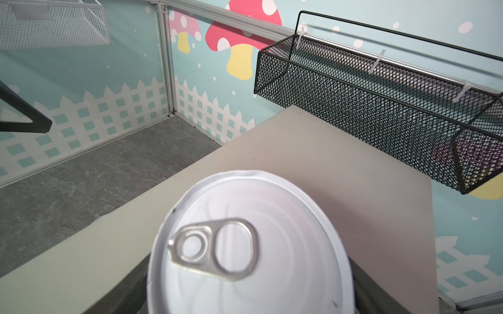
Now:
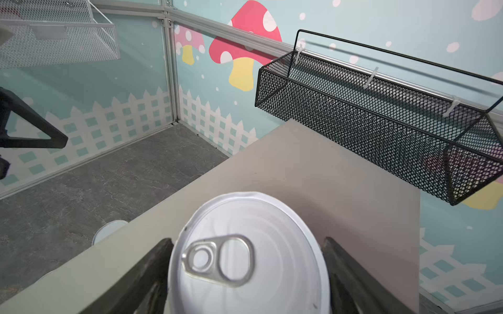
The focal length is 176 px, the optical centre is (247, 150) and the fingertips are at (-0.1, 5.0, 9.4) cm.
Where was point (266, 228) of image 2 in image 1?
[272, 212]
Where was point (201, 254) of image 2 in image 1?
[193, 240]
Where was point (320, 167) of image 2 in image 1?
[325, 154]
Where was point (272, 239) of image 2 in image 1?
[280, 225]
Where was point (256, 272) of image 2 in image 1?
[260, 263]
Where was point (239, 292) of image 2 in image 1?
[240, 287]
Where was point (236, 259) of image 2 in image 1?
[236, 247]
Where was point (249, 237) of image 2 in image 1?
[252, 222]
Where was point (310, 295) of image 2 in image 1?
[328, 292]
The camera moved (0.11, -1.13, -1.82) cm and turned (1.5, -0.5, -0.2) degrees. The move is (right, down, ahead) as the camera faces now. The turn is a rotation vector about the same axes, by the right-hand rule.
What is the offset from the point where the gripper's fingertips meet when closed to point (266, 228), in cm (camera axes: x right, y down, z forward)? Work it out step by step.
Same point in image 1: (272, 212)
Lens distortion: small, but non-square pixels can throw off triangulation
Depth ≈ 8.4 cm
Right of the camera ≈ 0.9 cm
Down from the camera ≈ 3.5 cm
Offset = (right, down, depth) - fingertips = (0.9, 3.5, 8.4) - (-0.1, 5.0, 9.4) = (1.0, -1.5, -1.0) cm
Between the fingers? maybe
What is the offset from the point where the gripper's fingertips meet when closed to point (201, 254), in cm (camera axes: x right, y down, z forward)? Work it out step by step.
Same point in image 1: (193, 240)
Lens distortion: small
Corrected for the turn = (193, 240) rotated by (-1.5, 0.5, 0.2) degrees = (194, 245)
Parallax in y = 245 - 254 = -9 px, too small to triangulate
Depth ≈ 8.2 cm
Right of the camera ≈ -2.1 cm
Down from the camera ≈ 4.6 cm
Offset = (right, down, depth) - fingertips = (-2.1, 4.6, 8.2) - (-0.1, 5.0, 9.4) = (-2.0, -0.4, -1.2) cm
Between the fingers? maybe
